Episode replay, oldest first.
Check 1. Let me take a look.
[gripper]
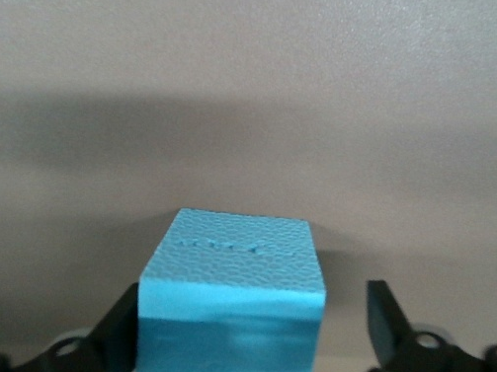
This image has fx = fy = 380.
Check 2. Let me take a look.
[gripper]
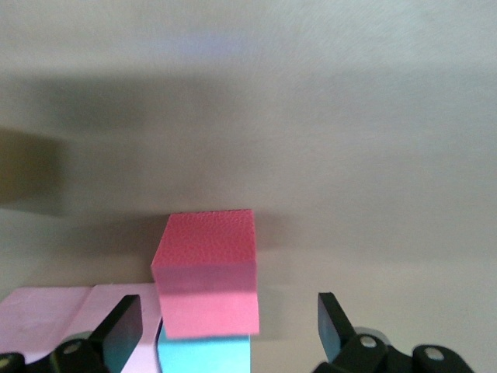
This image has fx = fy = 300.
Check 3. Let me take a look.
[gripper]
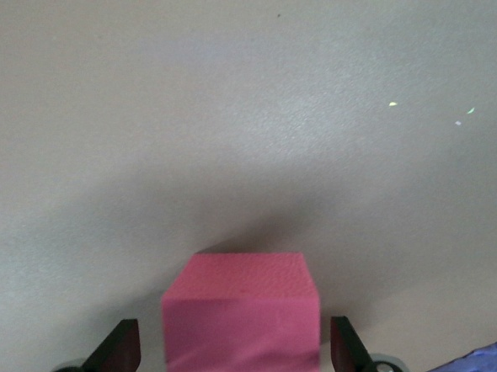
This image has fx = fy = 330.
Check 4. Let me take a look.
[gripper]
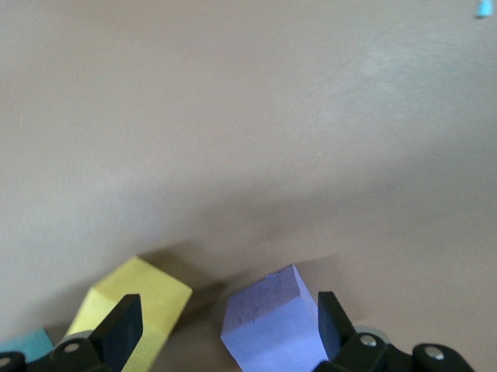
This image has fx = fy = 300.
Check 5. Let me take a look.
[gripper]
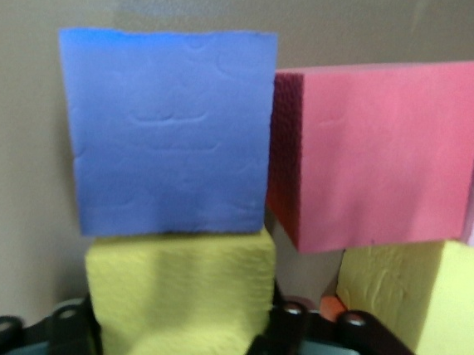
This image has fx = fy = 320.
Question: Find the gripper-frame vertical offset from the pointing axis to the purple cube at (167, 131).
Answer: 7.5 centimetres up.

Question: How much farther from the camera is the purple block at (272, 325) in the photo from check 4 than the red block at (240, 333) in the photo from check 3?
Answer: 7.4 centimetres.

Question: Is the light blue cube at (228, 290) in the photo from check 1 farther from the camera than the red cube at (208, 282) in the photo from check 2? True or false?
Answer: False.

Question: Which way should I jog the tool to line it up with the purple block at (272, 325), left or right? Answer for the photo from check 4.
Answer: Right.

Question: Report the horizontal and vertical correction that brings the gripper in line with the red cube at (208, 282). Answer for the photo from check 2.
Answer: 1.3 centimetres to the left, then 0.6 centimetres up.

